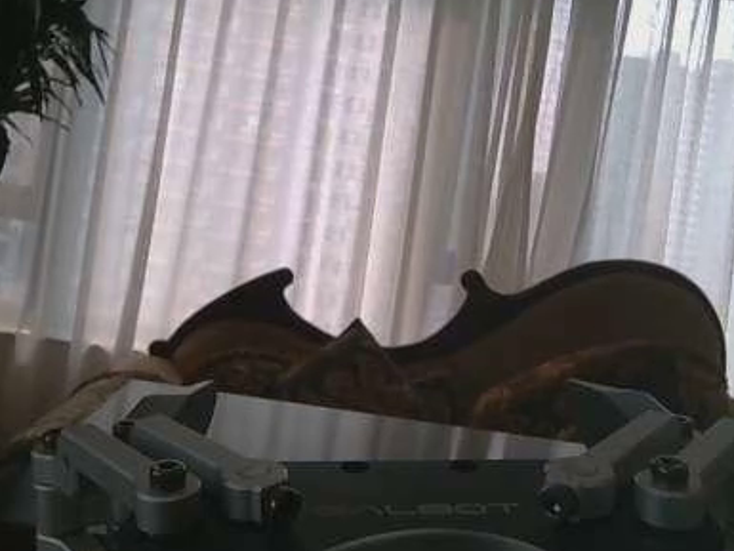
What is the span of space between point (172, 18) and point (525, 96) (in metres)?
1.329

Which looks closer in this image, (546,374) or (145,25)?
(546,374)

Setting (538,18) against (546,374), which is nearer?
(546,374)

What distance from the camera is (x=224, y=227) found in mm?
2725

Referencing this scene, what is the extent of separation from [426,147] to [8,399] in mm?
1776

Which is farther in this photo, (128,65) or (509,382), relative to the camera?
(128,65)

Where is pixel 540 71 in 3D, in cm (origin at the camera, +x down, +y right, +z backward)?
(-76.7, 65.0, -278.1)

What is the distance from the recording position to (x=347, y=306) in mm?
2781

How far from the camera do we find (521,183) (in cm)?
279.5

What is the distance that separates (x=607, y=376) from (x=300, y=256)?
3.939 ft

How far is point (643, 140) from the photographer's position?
2858 mm

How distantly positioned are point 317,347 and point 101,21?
4.790ft

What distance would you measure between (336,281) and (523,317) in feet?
2.635

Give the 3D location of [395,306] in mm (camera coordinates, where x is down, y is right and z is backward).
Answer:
(109, 105, -2797)

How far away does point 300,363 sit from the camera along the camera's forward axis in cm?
189.7

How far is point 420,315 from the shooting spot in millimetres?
2809

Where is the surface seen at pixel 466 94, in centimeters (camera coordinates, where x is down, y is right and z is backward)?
(-67.6, 36.9, -276.4)

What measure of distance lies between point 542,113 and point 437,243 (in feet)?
2.079

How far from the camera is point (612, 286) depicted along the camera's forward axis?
2.212 metres

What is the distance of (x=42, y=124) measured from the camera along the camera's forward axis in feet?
8.602

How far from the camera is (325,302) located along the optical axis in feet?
9.122
